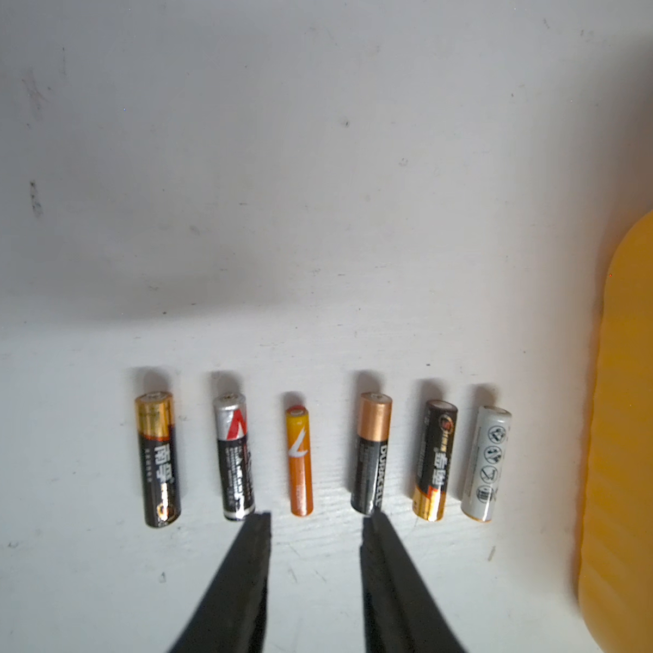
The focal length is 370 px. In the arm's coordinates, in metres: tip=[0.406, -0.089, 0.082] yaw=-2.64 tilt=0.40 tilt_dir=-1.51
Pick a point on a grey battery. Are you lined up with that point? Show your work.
Grey battery: at (493, 418)
Going straight down, the gripper lands at: (294, 433)
Offset right in the picture ≈ 0.089 m
Offset up in the picture ≈ 0.002 m
Picture right, in the arm's axes = (cos(yaw), sin(yaw)) = (cos(-2.64), sin(-2.64)) = (-0.877, -0.481)
Picture up, in the arm's axes = (-sin(yaw), cos(yaw)) = (0.481, -0.877)
Move = offset right × picture right + offset up × picture up = 0.089 × (-0.877, -0.481) + 0.002 × (0.481, -0.877) = (-0.077, -0.045) m
Goal = tip + move = (0.406, -0.089) + (-0.077, -0.045) = (0.329, -0.134) m
Distance to move = √((-0.077)² + (-0.045)²) = 0.089 m
Lined up (within 0.02 m)? 0.089 ≥ 0.02, so no
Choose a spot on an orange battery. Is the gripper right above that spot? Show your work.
Orange battery: at (297, 416)
Going straight down, the gripper lands at: (294, 433)
Offset right in the picture ≈ 0.001 m
Offset up in the picture ≈ 0.006 m
Picture right, in the arm's axes = (cos(yaw), sin(yaw)) = (cos(-2.64), sin(-2.64)) = (-0.877, -0.481)
Picture up, in the arm's axes = (-sin(yaw), cos(yaw)) = (0.481, -0.877)
Move = offset right × picture right + offset up × picture up = 0.001 × (-0.877, -0.481) + 0.006 × (0.481, -0.877) = (0.002, -0.006) m
Goal = tip + move = (0.406, -0.089) + (0.002, -0.006) = (0.408, -0.095) m
Distance to move = √(0.002² + (-0.006)²) = 0.006 m
Lined up (within 0.02 m)? 0.006 < 0.02, so yes
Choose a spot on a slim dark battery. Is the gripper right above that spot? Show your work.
Slim dark battery: at (155, 418)
Going straight down, the gripper lands at: (294, 433)
Offset right in the picture ≈ -0.054 m
Offset up in the picture ≈ 0.010 m
Picture right, in the arm's axes = (cos(yaw), sin(yaw)) = (cos(-2.64), sin(-2.64)) = (-0.877, -0.481)
Picture up, in the arm's axes = (-sin(yaw), cos(yaw)) = (0.481, -0.877)
Move = offset right × picture right + offset up × picture up = -0.054 × (-0.877, -0.481) + 0.010 × (0.481, -0.877) = (0.052, 0.017) m
Goal = tip + move = (0.406, -0.089) + (0.052, 0.017) = (0.458, -0.072) m
Distance to move = √(0.052² + 0.017²) = 0.055 m
Lined up (within 0.02 m)? 0.055 ≥ 0.02, so no
